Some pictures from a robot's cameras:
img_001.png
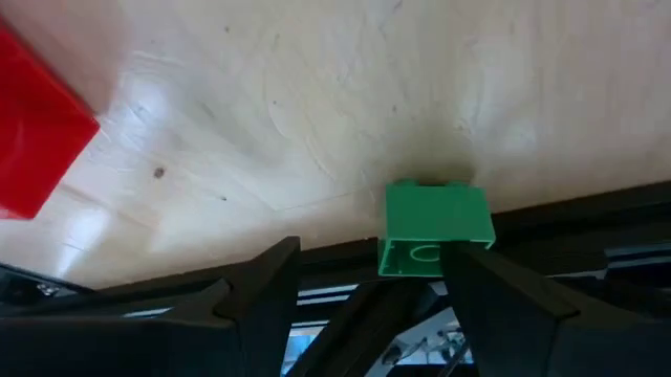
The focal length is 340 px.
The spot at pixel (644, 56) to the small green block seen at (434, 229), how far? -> 2.5 inches
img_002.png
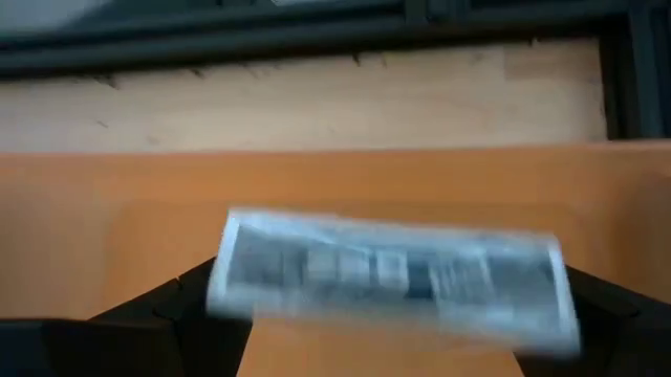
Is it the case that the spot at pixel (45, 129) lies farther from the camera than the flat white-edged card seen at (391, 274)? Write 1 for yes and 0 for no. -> 1
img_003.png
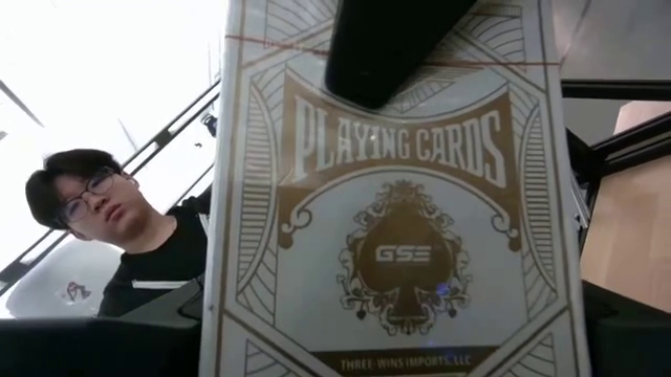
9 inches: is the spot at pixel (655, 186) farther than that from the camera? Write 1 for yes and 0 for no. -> 1
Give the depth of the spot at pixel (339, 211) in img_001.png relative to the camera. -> 5.4 inches
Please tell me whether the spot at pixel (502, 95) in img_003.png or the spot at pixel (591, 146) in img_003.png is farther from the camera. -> The spot at pixel (591, 146) in img_003.png
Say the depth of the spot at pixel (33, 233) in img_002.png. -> 7.3 inches
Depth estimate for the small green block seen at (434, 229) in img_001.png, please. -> 4.0 inches
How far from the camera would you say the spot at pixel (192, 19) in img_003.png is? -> 110.2 inches
